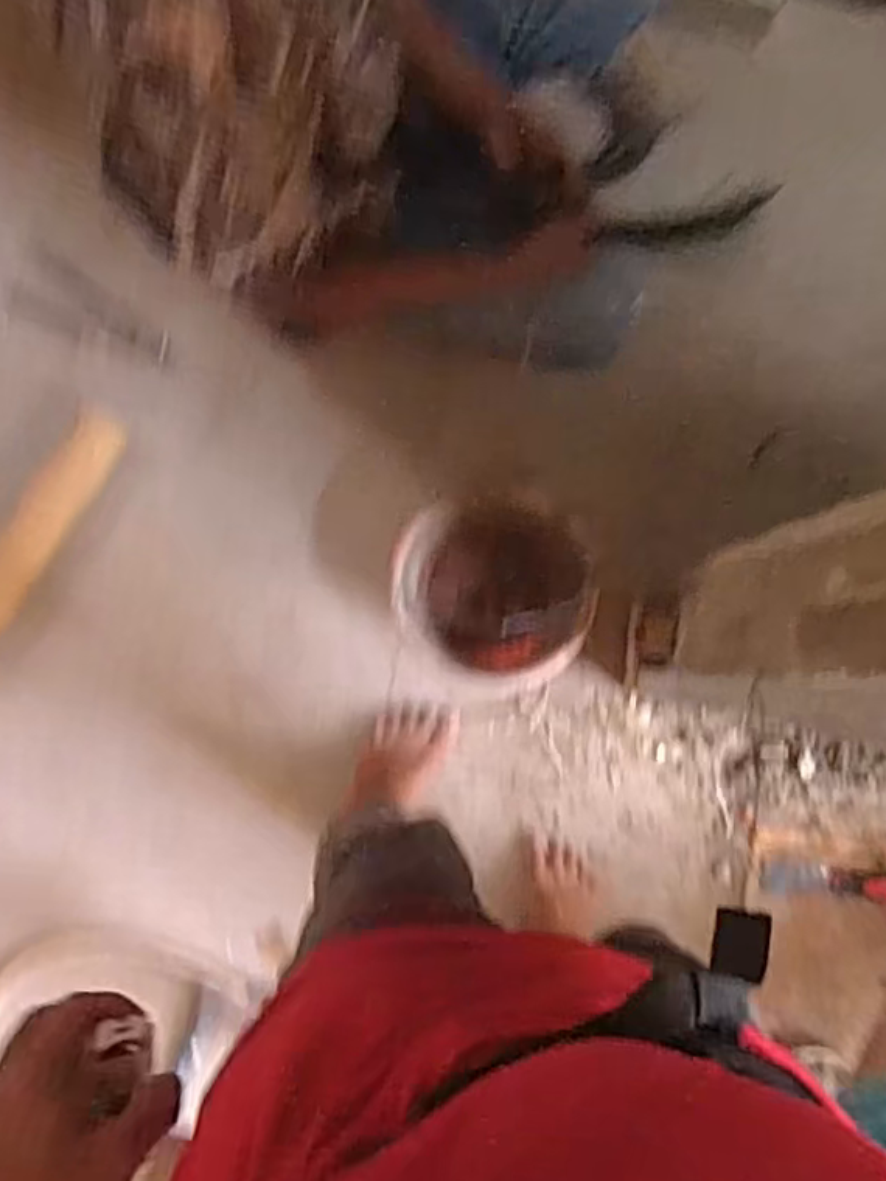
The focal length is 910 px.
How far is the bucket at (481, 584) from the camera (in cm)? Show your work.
Endpoints: (390, 596), (597, 596)
Physical size ≈ 26.4 cm
Size in pixels = 597 − 390 = 207 px
Distance = focal length × physical size ÷ size in pixels = 910 × 26.4 ÷ 207 = 116.1 cm
